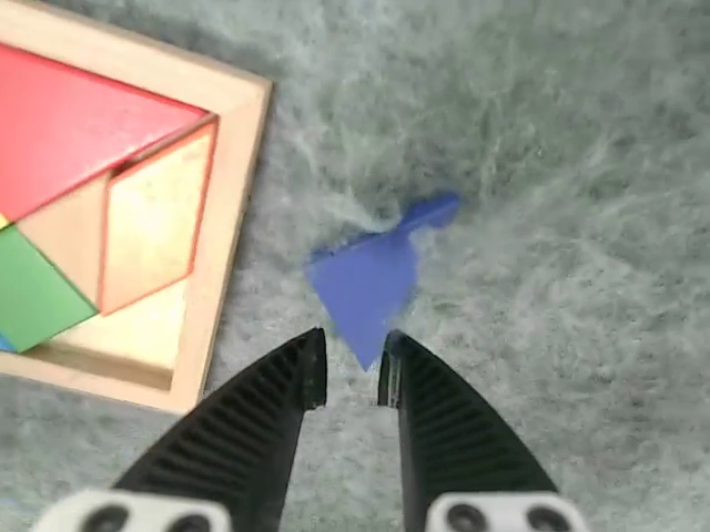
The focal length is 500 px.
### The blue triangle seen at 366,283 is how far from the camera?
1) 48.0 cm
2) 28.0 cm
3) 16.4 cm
3

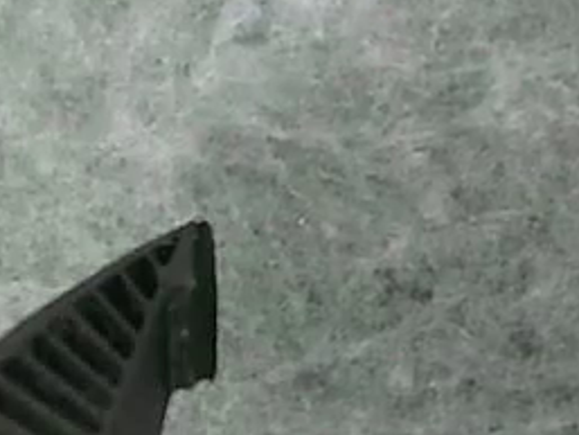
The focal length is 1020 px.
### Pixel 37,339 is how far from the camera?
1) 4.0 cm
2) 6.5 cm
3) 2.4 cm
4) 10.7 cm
4

